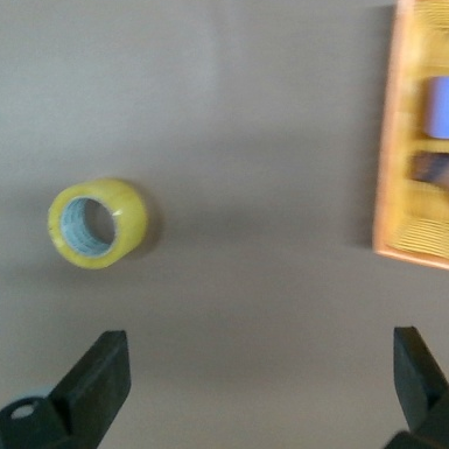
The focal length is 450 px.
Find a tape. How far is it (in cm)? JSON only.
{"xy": [71, 233], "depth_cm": 56.2}
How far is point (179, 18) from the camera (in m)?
0.54
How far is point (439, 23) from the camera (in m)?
0.47
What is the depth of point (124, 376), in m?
0.15
